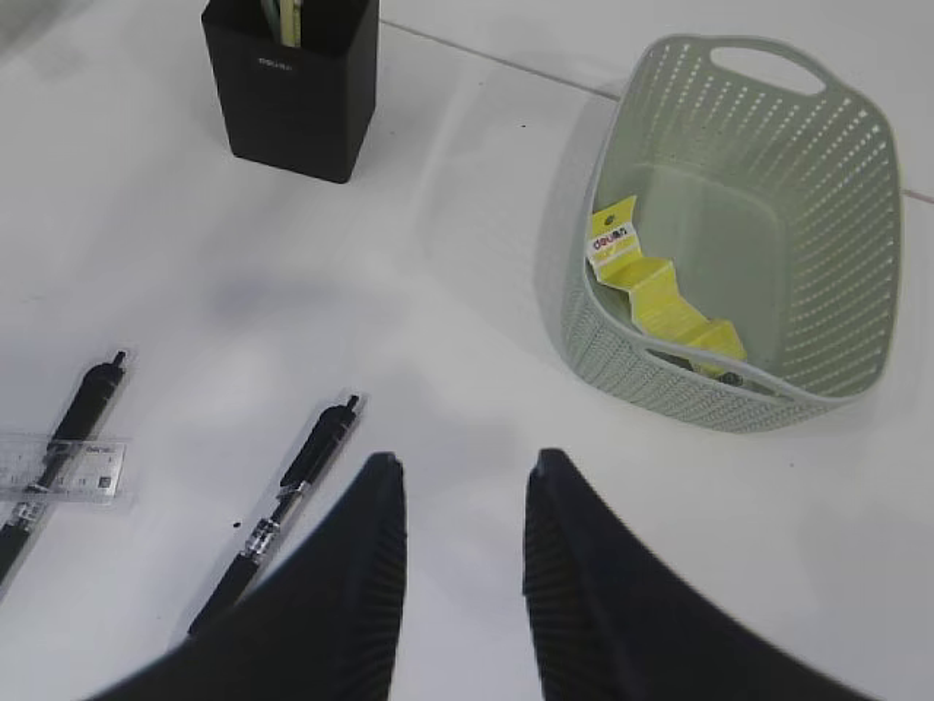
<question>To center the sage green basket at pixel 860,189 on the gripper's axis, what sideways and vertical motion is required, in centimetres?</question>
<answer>right: 23.4 centimetres and down: 2.8 centimetres</answer>
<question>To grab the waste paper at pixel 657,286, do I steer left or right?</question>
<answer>right</answer>
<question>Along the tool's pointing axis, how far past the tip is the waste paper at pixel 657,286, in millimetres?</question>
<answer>291 millimetres</answer>
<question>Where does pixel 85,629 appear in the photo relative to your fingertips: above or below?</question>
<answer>below</answer>
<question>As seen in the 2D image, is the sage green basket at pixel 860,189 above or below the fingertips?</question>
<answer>above</answer>
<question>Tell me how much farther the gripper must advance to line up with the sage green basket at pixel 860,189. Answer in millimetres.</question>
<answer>303 millimetres</answer>
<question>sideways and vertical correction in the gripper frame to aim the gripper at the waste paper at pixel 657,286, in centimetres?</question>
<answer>right: 12.0 centimetres and down: 8.3 centimetres</answer>
